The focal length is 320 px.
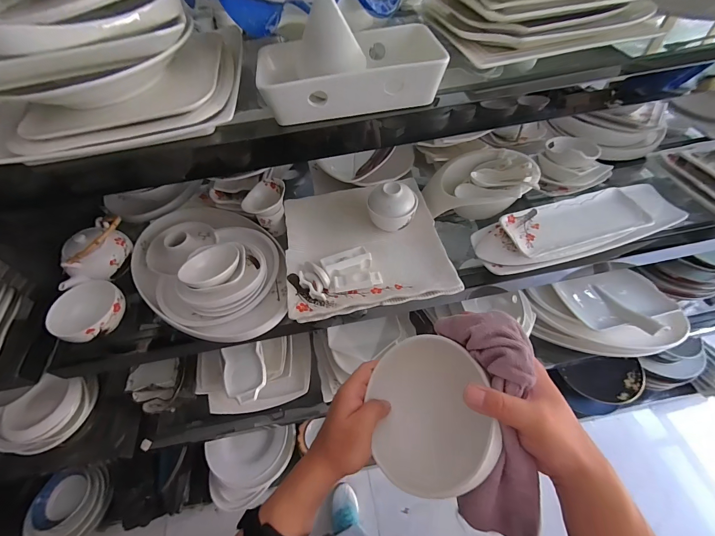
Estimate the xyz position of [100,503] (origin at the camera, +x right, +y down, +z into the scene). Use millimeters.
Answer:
(-919, 843, 1155)

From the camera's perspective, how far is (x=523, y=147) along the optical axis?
3.138ft

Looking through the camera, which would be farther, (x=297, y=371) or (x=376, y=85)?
(x=297, y=371)

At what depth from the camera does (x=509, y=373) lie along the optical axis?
0.283 metres

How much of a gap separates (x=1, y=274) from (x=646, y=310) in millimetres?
1579

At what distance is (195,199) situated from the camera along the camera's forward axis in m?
0.890

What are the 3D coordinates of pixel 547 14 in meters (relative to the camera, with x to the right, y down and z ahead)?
(0.290, -0.388, 0.493)

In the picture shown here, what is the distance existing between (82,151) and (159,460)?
1.217m

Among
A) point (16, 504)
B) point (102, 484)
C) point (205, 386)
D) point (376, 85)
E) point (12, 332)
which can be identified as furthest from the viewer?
point (16, 504)

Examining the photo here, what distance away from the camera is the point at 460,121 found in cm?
160.5

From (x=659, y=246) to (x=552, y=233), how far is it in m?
0.395

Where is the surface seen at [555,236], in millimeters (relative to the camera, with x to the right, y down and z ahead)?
(413, -66, 672)

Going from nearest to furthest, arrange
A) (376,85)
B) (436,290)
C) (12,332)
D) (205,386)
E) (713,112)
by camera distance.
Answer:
1. (376,85)
2. (436,290)
3. (12,332)
4. (205,386)
5. (713,112)

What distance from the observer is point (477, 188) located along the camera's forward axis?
71.4 cm

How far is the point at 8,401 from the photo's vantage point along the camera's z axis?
86.1cm

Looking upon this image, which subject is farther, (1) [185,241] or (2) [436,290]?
(1) [185,241]

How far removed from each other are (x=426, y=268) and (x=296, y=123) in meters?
0.364

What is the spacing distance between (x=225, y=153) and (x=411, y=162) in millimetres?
995

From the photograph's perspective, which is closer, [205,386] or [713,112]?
[205,386]

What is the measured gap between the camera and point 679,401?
1437mm

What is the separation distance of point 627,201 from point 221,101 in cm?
85.6

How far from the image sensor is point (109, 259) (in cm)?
70.2

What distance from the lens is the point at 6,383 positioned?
2.145ft
